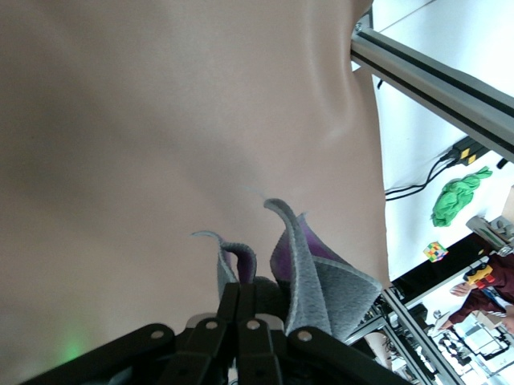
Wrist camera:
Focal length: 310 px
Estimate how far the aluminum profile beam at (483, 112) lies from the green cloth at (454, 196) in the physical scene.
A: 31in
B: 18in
A
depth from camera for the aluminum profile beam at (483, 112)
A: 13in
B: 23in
A
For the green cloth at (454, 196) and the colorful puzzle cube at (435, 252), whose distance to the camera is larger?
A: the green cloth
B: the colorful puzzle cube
B
